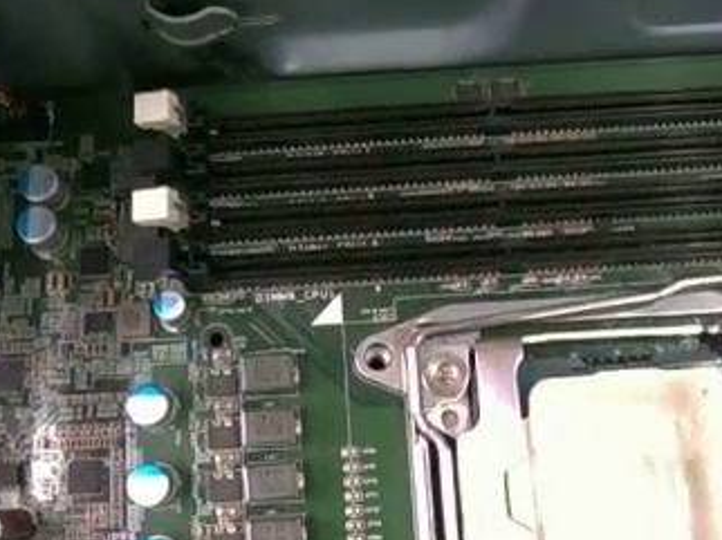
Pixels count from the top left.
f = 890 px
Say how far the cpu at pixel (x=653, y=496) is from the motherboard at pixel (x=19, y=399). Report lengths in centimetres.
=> Roughly 12.4 cm in a straight line.
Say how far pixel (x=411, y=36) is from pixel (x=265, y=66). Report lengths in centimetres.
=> Roughly 3.2 cm in a straight line.
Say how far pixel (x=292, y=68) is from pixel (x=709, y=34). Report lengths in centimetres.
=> Roughly 8.9 cm in a straight line.
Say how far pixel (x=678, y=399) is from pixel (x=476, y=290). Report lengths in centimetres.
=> Roughly 4.3 cm in a straight line.
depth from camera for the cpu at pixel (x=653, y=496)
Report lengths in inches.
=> Somewhere near 6.5 in.
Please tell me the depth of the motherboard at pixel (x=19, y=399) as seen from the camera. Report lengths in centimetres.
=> The depth is 17.6 cm.
